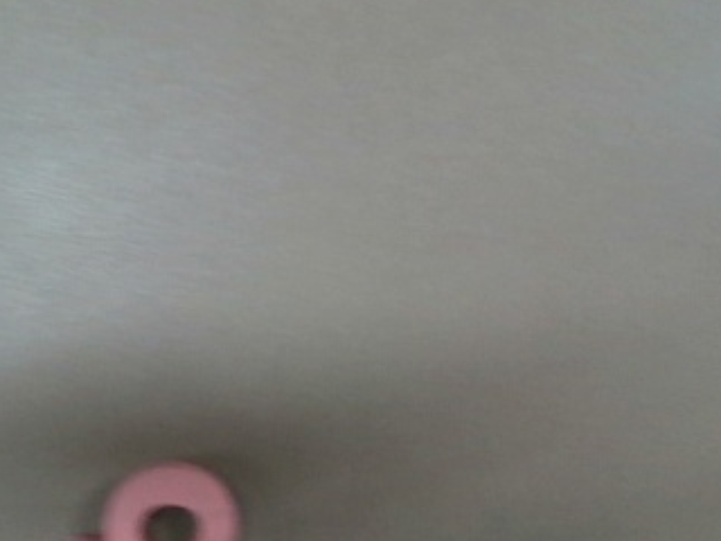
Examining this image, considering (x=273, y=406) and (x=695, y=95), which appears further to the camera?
(x=695, y=95)

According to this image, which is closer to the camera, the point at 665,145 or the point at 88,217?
the point at 88,217

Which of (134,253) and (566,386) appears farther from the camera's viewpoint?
(566,386)

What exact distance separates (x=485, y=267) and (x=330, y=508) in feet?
0.201

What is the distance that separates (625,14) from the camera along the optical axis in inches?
8.00

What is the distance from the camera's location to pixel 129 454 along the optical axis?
0.558 feet

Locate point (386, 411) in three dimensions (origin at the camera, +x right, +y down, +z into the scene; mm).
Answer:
(5, 30, 184)

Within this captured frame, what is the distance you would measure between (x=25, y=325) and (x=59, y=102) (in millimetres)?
44

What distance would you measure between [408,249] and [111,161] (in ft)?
0.210

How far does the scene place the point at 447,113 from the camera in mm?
191

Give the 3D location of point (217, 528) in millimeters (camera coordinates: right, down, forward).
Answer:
(-28, 51, 168)

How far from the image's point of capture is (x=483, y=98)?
0.193 m

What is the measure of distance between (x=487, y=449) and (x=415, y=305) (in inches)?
1.39

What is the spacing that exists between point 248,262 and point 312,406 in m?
0.033

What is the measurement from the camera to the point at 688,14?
0.207 m

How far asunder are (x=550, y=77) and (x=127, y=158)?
3.71 inches

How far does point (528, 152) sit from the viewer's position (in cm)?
19.5

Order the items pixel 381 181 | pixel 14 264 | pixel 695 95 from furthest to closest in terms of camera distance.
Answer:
pixel 695 95 > pixel 381 181 > pixel 14 264

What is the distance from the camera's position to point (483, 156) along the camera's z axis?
19.3 centimetres

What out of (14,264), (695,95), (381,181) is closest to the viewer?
(14,264)

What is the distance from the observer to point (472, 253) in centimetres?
19.1

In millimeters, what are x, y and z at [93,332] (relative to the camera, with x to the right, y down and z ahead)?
(-53, 12, 169)

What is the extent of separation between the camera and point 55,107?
170 mm
